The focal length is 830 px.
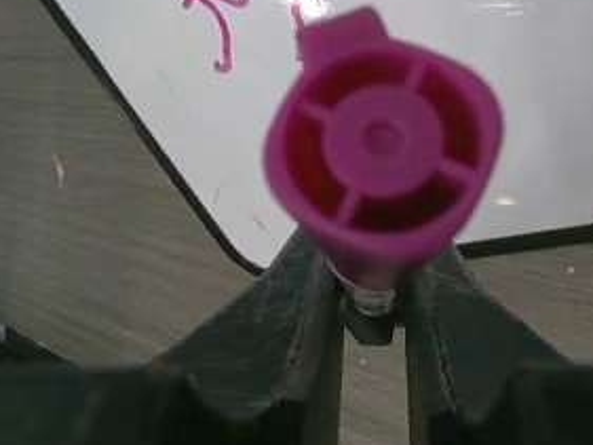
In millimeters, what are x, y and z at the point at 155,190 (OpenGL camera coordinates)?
(-65, 16, -398)

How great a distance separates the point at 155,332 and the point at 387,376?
145 mm

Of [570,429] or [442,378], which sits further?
[442,378]

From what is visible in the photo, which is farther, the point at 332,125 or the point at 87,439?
the point at 332,125

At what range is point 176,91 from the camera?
10.43 inches

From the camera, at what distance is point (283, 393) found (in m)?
0.073

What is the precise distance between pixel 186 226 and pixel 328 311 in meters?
0.282

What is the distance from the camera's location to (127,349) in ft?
1.387

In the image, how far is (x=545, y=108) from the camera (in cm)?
18.8

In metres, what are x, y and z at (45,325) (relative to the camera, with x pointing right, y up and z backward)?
(-0.138, -0.056, -0.486)

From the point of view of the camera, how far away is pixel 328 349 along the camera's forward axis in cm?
9.4

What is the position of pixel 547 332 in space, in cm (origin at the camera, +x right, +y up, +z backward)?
(7.5, -3.3, -24.5)

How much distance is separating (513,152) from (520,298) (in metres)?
0.065

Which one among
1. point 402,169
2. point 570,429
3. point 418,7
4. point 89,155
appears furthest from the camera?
point 89,155

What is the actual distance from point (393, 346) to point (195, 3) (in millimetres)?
136

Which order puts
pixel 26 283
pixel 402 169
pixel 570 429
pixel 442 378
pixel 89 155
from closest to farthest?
pixel 570 429 < pixel 402 169 < pixel 442 378 < pixel 89 155 < pixel 26 283

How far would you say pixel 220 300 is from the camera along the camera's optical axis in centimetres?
36.4

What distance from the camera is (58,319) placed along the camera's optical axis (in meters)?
0.473

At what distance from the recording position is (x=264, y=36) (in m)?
0.227

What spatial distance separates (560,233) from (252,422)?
0.181 metres

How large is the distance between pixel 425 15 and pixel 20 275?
377 mm

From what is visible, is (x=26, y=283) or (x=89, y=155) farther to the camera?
(x=26, y=283)

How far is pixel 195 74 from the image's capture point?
0.255 m
